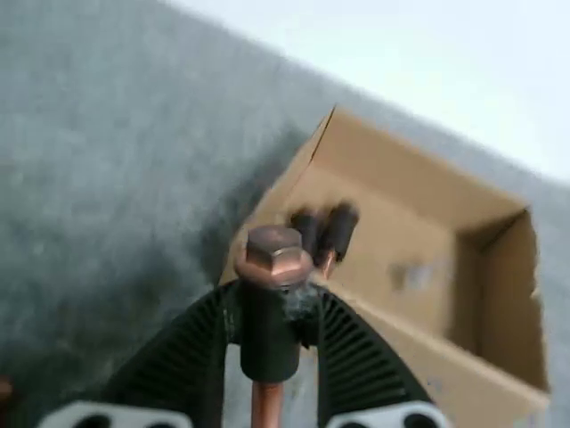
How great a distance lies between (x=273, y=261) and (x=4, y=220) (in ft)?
0.540

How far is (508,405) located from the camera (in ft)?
0.569

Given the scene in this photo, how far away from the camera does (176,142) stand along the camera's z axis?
0.277 m

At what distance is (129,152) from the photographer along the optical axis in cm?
25.6

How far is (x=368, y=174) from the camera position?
299 mm

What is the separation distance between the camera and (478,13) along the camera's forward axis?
13.97 inches

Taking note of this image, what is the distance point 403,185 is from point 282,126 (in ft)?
0.363

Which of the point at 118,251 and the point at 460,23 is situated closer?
the point at 118,251

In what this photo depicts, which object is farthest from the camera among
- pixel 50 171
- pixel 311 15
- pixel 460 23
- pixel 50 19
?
pixel 311 15

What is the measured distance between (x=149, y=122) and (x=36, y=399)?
0.613 feet

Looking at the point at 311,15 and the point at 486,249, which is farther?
the point at 311,15

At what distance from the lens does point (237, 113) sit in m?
0.324

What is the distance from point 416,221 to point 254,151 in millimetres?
132

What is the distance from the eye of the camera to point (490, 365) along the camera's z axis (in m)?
0.220

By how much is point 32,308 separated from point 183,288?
0.212ft

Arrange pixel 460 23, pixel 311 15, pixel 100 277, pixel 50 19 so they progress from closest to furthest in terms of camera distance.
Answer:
1. pixel 100 277
2. pixel 50 19
3. pixel 460 23
4. pixel 311 15

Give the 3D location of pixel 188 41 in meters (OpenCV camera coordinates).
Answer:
(-0.100, -0.162, 0.376)

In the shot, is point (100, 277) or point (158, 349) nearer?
point (158, 349)

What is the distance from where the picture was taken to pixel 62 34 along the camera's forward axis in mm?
319

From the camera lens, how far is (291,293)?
4.42 inches

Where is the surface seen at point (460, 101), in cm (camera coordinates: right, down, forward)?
(16.7, -11.4, 40.6)

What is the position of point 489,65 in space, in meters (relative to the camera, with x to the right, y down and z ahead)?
(0.182, -0.140, 0.378)

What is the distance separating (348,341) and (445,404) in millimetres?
123
